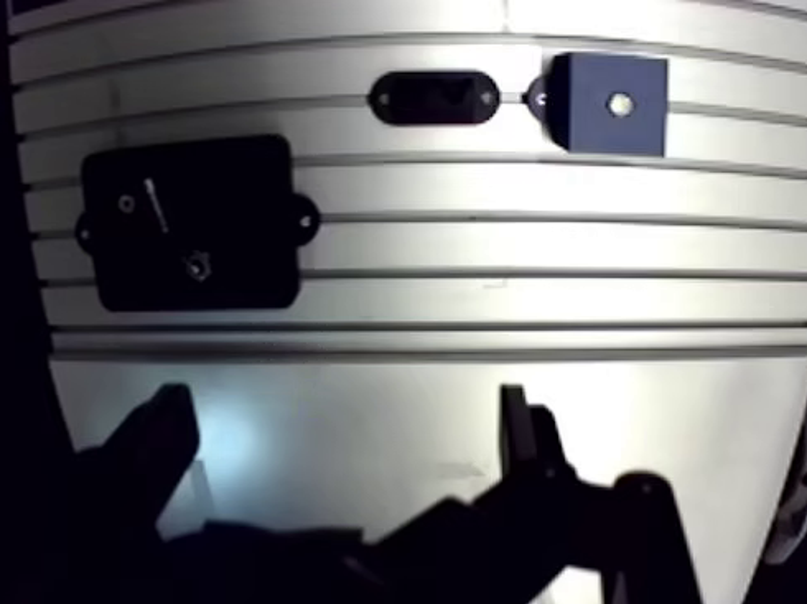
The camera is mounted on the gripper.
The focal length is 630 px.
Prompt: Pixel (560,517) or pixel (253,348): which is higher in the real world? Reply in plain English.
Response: Pixel (560,517) is higher.

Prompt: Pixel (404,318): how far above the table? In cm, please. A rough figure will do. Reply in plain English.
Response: Its height is 0 cm.

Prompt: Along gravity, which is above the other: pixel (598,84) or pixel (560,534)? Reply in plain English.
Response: It's pixel (560,534).

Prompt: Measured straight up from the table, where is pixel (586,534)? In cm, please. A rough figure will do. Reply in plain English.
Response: It's 43 cm up.

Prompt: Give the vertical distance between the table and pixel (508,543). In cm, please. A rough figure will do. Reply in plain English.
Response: It's 44 cm up.

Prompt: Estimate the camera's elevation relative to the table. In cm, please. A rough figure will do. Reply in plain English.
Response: It's 53 cm up.

